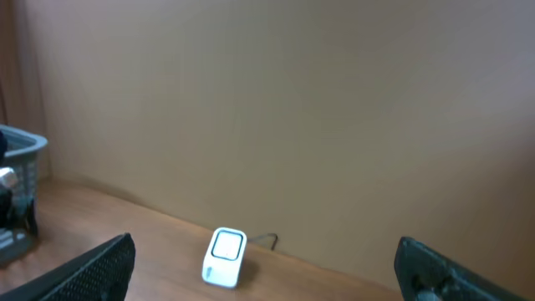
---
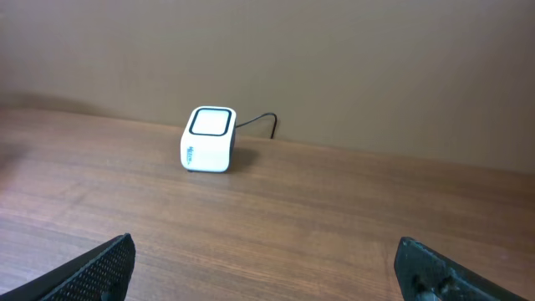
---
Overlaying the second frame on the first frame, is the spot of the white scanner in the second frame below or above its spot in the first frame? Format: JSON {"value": "above"}
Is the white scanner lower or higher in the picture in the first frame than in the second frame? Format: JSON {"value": "lower"}
